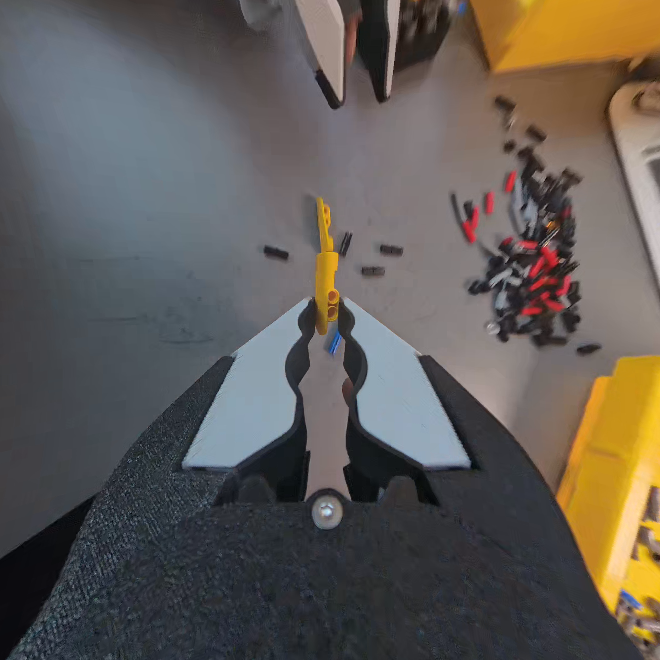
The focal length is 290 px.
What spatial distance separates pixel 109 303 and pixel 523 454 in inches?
8.35

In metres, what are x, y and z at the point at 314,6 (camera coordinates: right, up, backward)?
(-0.006, 0.127, -0.111)

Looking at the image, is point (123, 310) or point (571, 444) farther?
point (571, 444)

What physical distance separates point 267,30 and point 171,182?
13.5cm

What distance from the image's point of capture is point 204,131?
19.1 cm

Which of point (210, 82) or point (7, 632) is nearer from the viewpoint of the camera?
point (7, 632)

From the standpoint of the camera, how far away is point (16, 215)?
0.17m

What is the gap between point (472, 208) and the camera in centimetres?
21.0

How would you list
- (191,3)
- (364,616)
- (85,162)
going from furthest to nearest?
(191,3) > (85,162) > (364,616)

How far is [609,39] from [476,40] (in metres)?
0.10

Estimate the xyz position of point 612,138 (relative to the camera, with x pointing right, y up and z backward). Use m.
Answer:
(0.243, 0.165, -0.245)

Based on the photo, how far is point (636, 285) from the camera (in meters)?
0.23

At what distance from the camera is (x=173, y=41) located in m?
0.19

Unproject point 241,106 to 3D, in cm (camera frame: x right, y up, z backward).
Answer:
(-6.1, 15.4, -19.7)

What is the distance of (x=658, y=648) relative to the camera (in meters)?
0.19

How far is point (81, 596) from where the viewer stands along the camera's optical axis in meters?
0.04

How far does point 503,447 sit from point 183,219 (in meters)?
0.20

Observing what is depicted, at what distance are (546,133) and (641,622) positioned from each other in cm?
36.6

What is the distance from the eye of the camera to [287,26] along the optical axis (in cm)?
20.7

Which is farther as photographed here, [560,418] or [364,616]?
[560,418]

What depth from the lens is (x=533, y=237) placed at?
0.22 meters

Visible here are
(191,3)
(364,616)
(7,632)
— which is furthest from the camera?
(191,3)

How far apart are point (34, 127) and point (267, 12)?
0.16 meters
